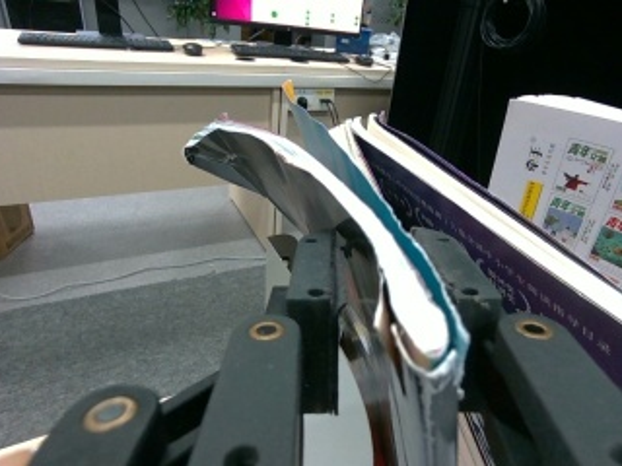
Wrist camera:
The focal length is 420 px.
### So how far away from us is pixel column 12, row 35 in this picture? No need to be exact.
The depth is 1.33 m.

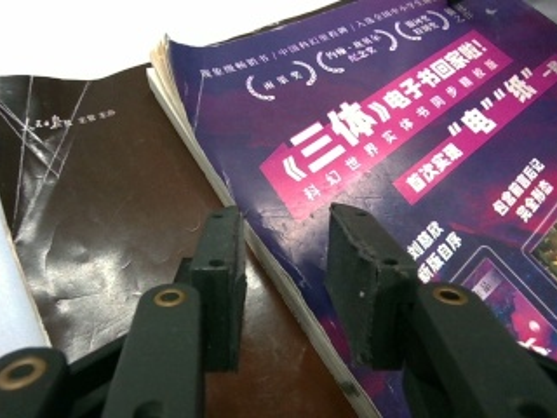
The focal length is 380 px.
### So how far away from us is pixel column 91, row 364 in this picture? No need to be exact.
The depth is 0.06 m.

